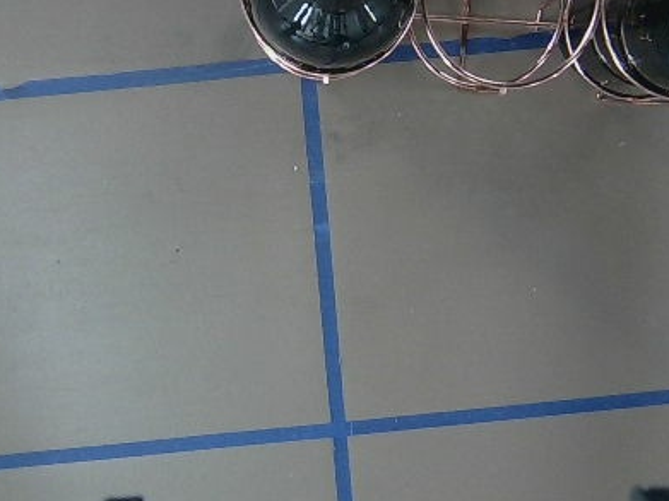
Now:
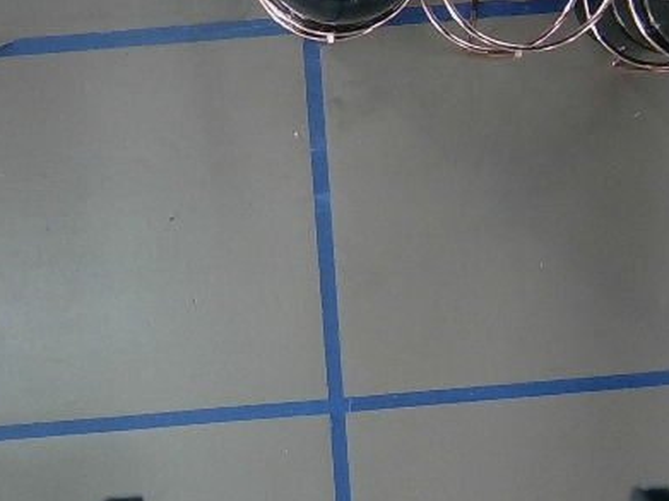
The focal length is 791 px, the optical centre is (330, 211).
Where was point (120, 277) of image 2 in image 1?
[128, 308]
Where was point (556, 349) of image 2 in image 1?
[551, 371]
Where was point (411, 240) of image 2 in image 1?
[408, 267]
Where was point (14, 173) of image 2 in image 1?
[26, 209]
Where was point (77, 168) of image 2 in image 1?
[86, 203]
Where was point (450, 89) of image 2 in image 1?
[442, 123]
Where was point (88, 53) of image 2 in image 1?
[96, 94]
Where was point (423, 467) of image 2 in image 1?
[424, 489]
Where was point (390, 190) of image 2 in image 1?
[387, 220]
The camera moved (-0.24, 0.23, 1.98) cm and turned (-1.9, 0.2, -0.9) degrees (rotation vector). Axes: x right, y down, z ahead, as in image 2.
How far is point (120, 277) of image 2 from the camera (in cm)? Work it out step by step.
Same point in image 1: (128, 308)
Lens distortion: small
Without the rotation = (128, 308) rotated by (1.9, -0.2, 0.9) degrees = (124, 278)
Parallax in x = 124 - 120 = 4 px, too small to triangulate
Estimated depth ≈ 48.9 cm
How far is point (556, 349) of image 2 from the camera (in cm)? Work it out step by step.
Same point in image 1: (551, 371)
Lens distortion: small
Without the rotation = (551, 371) rotated by (1.9, -0.2, 0.9) degrees = (544, 347)
Parallax in x = 544 - 556 = -12 px
Pixels from centre = 544 - 330 = 214 px
Depth = (focal length · move right - pixels from centre · move ahead) / parallax = (791 · (-0.24) - 214 · 1.98) / (-12) = (-189.84 - 423.72) / (-12) = -613.56 / (-12) = 51.1 cm
